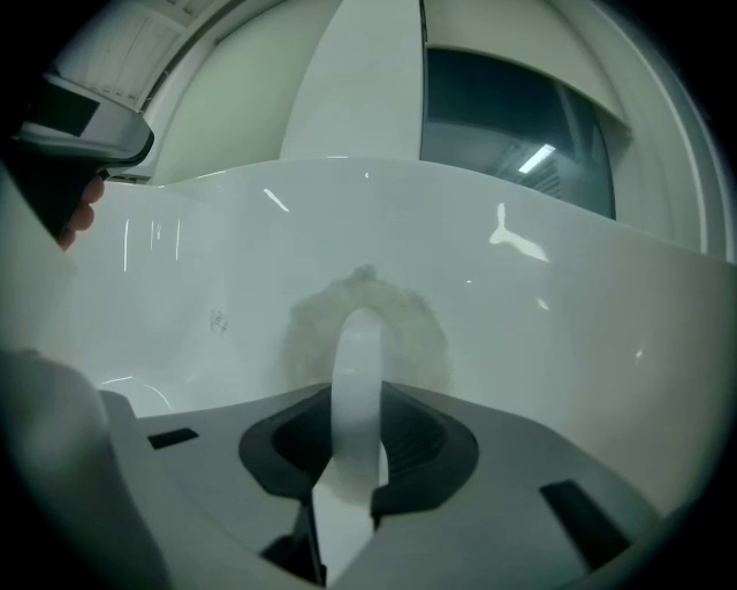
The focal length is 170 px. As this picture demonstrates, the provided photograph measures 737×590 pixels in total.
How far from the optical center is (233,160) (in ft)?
1.434

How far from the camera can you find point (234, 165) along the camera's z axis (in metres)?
0.438

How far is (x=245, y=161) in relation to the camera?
435 millimetres
